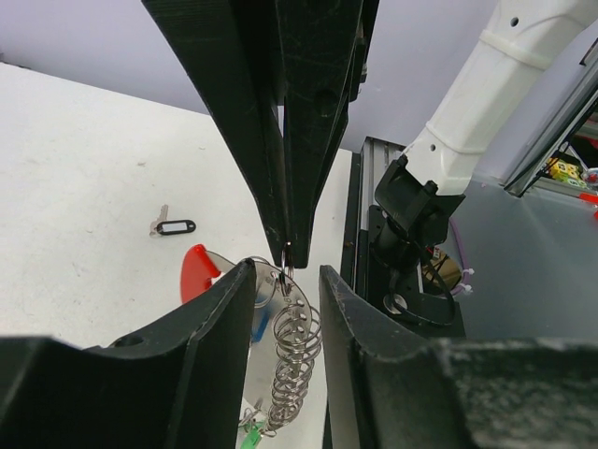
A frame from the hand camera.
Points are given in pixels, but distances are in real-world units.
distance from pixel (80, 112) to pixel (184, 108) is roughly 7.6 in
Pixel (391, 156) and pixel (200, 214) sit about 15.4 in from each other.
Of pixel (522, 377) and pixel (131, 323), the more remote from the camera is pixel (131, 323).
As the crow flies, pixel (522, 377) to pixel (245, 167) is 4.7 in.
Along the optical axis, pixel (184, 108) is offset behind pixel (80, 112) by 5.0 in.
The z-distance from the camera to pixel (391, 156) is 27.7 in.
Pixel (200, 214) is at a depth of 19.7 in.
